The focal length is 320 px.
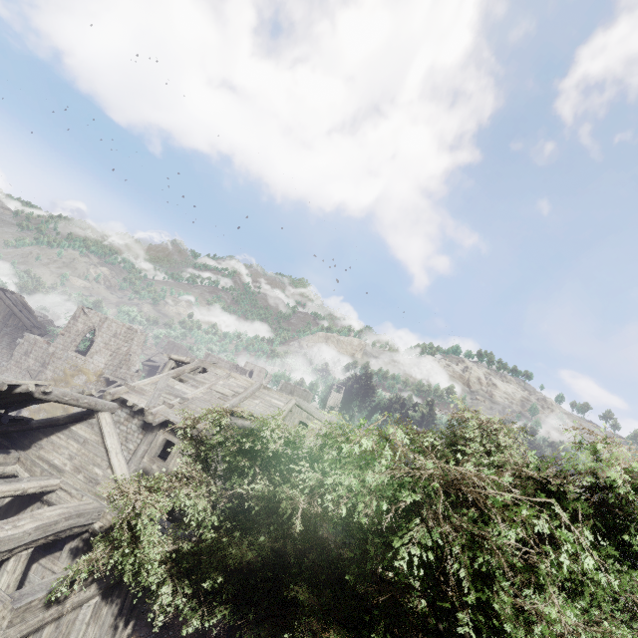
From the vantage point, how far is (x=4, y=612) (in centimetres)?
625

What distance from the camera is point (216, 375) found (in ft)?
65.8

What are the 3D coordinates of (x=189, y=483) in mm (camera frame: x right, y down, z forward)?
(-3329, 4255, 8227)

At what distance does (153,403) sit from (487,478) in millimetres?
15880

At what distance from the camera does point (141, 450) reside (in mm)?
14695

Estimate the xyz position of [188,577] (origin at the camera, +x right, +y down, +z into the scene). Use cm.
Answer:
(-274, 546, 673)

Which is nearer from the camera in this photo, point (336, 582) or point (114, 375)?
point (336, 582)

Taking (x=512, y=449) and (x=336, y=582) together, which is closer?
(x=512, y=449)

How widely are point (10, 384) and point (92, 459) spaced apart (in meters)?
4.16

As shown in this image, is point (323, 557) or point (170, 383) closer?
point (323, 557)

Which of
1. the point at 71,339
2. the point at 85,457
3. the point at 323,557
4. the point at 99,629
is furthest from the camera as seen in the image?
the point at 71,339

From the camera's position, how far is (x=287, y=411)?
18.1 m

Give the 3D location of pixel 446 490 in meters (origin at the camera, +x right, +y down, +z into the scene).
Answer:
(2.40, 3.24, 6.01)

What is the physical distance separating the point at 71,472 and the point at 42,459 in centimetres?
144

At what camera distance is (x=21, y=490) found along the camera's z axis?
10070mm

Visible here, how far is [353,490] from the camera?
5.47 m

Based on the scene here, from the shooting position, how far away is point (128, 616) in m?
9.69

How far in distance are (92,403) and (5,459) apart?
3.50 metres

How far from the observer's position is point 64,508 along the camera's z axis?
966cm

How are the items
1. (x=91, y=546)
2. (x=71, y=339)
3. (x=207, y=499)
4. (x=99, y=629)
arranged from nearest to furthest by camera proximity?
1. (x=207, y=499)
2. (x=99, y=629)
3. (x=91, y=546)
4. (x=71, y=339)

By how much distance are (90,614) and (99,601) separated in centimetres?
34

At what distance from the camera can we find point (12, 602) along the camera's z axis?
6.32m

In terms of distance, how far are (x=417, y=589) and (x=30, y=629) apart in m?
8.22
